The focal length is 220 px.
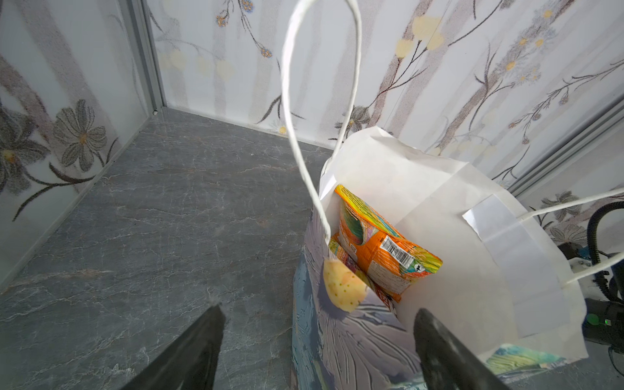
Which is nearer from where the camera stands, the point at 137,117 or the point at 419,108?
the point at 137,117

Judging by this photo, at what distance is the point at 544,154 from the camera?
737mm

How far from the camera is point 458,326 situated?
0.223 metres

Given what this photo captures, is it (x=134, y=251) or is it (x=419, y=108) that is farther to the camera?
(x=419, y=108)

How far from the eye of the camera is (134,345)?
0.847ft

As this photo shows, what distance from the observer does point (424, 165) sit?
0.231 metres

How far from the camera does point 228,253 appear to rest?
358mm

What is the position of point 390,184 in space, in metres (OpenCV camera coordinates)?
(0.084, -0.009, 0.257)

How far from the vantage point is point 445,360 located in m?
0.071

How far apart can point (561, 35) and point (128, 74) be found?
968 millimetres

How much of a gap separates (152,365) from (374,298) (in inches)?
3.45

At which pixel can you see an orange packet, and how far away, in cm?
(381, 250), 25.0 cm

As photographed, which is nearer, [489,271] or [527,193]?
[489,271]

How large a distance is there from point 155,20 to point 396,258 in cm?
61.2

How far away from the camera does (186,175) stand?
0.429 m

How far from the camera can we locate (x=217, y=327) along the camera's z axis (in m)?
0.090

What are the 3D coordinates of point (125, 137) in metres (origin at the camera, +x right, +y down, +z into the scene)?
(-0.423, -0.113, 0.475)

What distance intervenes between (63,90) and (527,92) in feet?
3.295
